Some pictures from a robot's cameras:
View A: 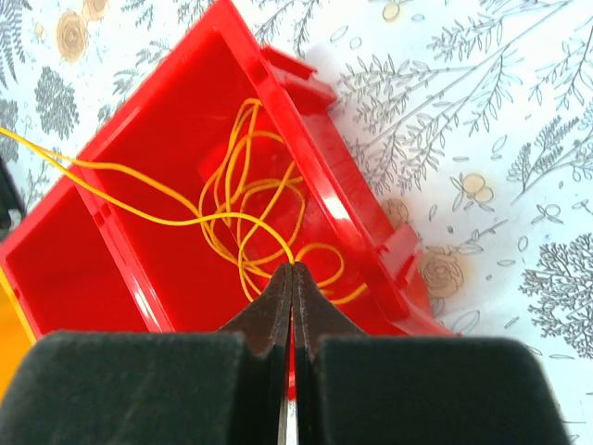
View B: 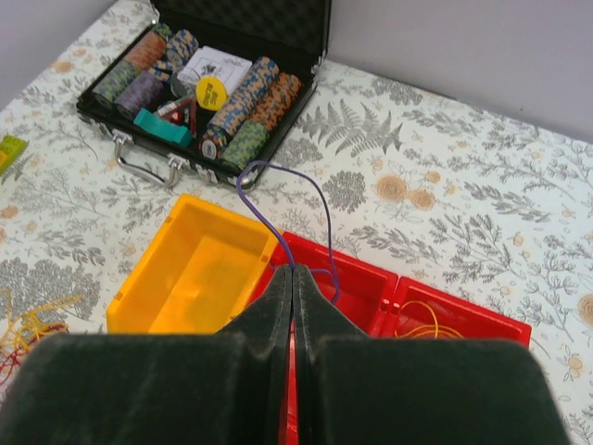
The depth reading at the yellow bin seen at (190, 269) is 433 mm.
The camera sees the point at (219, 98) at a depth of 510 mm.
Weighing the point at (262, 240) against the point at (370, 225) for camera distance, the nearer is the point at (262, 240).
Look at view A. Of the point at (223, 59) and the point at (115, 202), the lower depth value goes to the point at (223, 59).
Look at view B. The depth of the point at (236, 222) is 374 mm.
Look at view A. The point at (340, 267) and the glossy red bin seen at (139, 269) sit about 112 mm from each other.
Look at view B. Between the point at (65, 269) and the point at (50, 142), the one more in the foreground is the point at (65, 269).
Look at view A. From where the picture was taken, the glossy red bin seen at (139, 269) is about 186 mm away.
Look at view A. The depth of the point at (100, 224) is 195 mm.
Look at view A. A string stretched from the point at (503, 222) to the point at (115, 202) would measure 198 mm.
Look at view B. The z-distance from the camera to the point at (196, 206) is 382 mm.
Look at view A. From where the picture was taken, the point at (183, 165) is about 239 mm away.
